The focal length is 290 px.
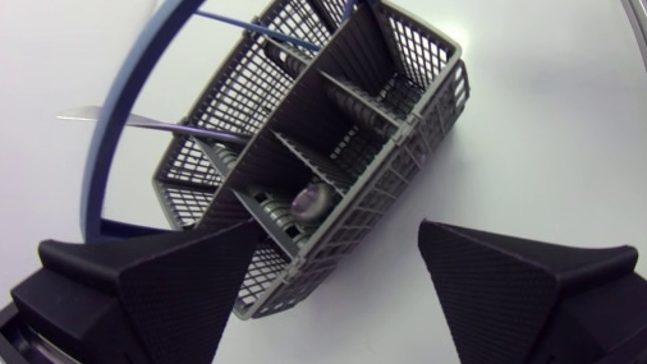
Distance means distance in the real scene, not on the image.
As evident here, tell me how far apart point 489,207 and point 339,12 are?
20.8cm

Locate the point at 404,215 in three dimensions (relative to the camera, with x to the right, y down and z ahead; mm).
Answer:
(73, 31, 254)

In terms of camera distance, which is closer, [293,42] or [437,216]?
[293,42]

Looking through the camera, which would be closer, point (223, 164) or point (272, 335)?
point (223, 164)

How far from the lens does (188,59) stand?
41.1cm

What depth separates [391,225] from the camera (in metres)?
0.258

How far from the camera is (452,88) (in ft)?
0.506

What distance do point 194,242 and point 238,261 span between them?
30mm

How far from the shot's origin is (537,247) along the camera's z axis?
0.053 m

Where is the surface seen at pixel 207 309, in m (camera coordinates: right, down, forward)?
(-0.033, 0.037, 0.074)

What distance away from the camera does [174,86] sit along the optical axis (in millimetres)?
416

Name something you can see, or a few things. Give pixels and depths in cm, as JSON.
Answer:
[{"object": "grey cutlery basket", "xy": [324, 138], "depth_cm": 24.2}]

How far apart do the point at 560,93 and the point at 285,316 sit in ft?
1.193

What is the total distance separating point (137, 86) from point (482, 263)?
5.22 inches

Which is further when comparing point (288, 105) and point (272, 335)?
point (272, 335)

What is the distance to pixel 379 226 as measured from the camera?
10.32 inches

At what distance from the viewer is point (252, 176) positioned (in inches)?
8.06

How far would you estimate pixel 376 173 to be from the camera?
153 millimetres
